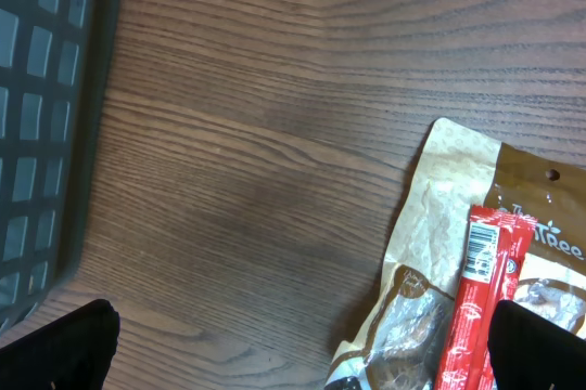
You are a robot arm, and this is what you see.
Relative to the jaws, the side-to-side position of the packet at <584, 261> is 169 millimeters to the right.
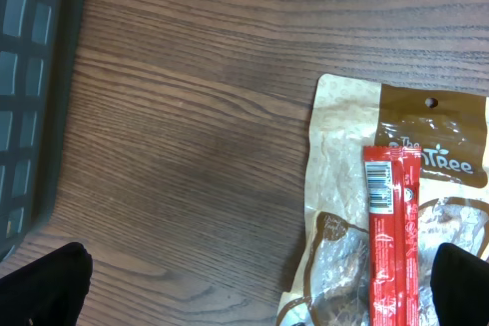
Relative to the jaws, the side-to-side position of the red stick pack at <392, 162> is 87 millimeters to the right.
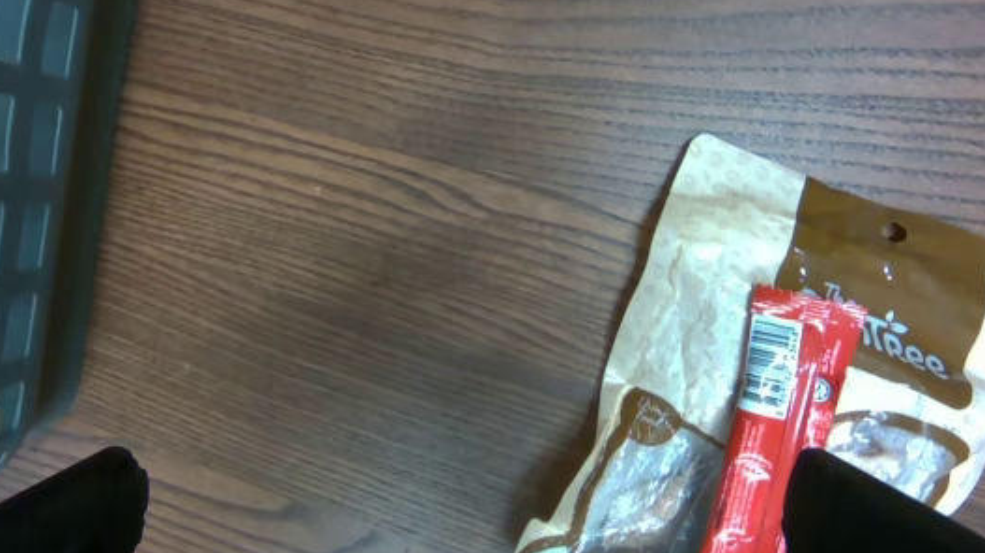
Relative to the jaws, the side-to-side position of the packet at <944, 397> is 167 millimeters to the right.
